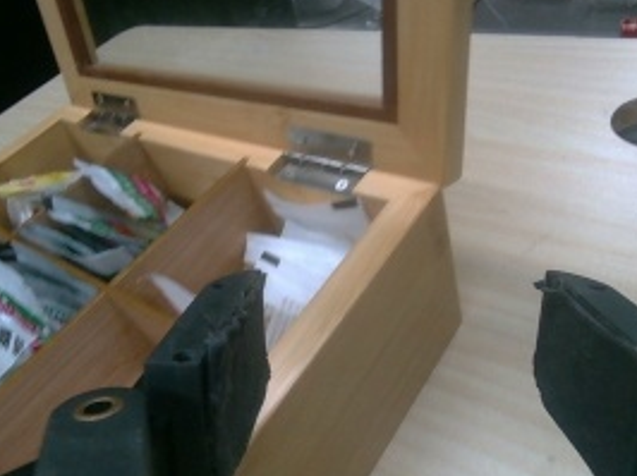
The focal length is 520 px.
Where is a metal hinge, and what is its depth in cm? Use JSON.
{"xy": [326, 159], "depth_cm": 18.7}
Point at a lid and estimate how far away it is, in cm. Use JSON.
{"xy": [324, 68], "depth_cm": 39.7}
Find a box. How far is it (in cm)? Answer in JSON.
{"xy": [221, 135], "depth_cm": 21.6}
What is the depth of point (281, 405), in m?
0.127
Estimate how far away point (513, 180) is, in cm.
26.7
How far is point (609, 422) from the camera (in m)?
0.075
